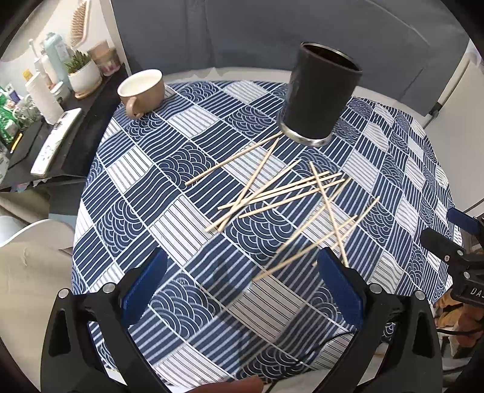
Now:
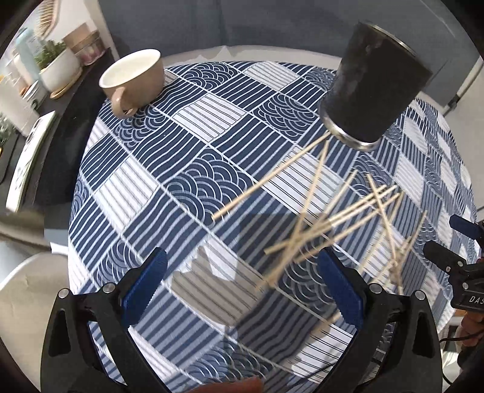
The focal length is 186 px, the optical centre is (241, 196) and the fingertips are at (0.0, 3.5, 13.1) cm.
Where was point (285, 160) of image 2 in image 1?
[241, 150]
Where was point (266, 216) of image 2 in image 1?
[222, 186]
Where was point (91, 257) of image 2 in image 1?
[97, 211]
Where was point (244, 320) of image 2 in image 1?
[198, 257]
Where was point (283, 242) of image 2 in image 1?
[231, 202]
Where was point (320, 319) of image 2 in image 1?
[261, 269]
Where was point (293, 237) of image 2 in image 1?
[238, 199]
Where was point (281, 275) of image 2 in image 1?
[229, 226]
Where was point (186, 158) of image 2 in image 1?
[174, 147]
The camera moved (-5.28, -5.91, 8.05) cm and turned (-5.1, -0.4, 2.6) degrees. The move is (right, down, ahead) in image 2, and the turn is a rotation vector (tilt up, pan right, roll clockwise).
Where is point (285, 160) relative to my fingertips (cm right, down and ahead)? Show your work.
Match in image 1: (241, 150)
Lens distortion: small
With the camera's turn undone = (241, 150) rotated by (5.1, 0.4, -2.6) degrees = (240, 132)
Shift in x = 240 − 285 = -45 px
Pixels from centre = 240 − 241 = -1 px
Depth = (focal length × move right − pixels from centre × move ahead) / shift = (186 × (-5.28) − (-1) × 8.05) / (-45) = (-982.08 − (-8.05)) / (-45) = -974.03 / (-45) = 21.6 cm
Right of the camera ≈ 5.2 cm
Down from the camera ≈ -4.4 cm
From the fingertips = (right, down, depth) − fingertips = (5.2, -4.4, 21.6) − (0.0, 3.5, 13.1) = (5.2, -7.9, 8.5) cm
Would the fingertips close on that exact spot? no
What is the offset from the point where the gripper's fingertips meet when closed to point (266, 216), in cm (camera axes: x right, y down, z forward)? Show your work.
Match in image 1: (222, 186)
Lens distortion: small
With the camera's turn undone = (222, 186) rotated by (5.1, 0.4, -2.6) degrees = (222, 170)
Shift in y = 170 − 216 = -46 px
Pixels from centre = 170 − 196 = -26 px
Depth = (focal length × move down − pixels from centre × move ahead) / shift = (186 × (-5.91) − (-26) × 8.05) / (-46) = (-1099.26 − (-209.3)) / (-46) = -889.96 / (-46) = 19.3 cm
Right of the camera = (x − centre x) × depth / focal length = (266 − 241) × 19.3 / 186 = 2.6 cm
Down from the camera = (y − centre y) × depth / focal length = (216 − 196) × 19.3 / 186 = 2.1 cm
From the fingertips = (right, down, depth) − fingertips = (2.6, 2.1, 19.3) − (0.0, 3.5, 13.1) = (2.6, -1.4, 6.2) cm
Would the fingertips close on that exact spot? no
